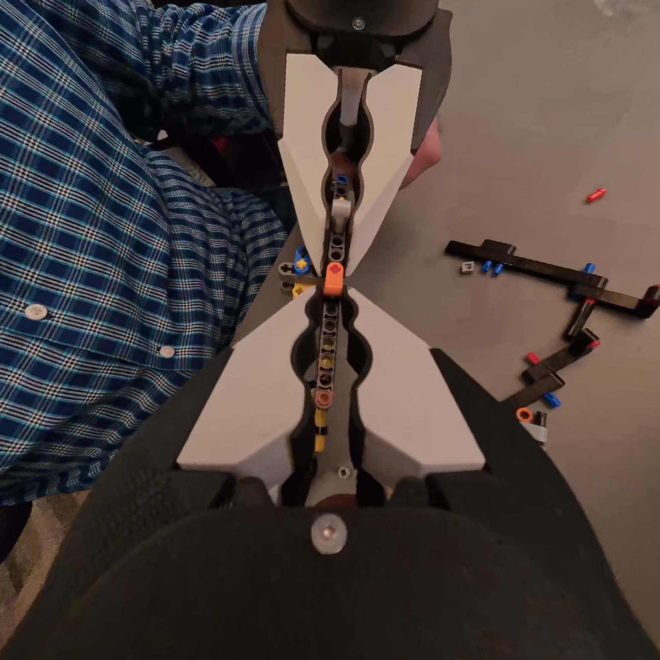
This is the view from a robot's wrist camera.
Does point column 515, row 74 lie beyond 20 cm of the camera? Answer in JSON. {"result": true}
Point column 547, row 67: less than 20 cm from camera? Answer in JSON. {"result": false}
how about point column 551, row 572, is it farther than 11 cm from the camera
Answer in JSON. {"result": false}
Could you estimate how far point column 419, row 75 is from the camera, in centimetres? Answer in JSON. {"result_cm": 14.1}
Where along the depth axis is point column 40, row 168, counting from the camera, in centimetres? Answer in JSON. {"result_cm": 20.0}
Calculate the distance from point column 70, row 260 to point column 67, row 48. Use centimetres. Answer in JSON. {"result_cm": 16.1}
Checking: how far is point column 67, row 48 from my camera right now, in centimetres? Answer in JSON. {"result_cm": 22.2}
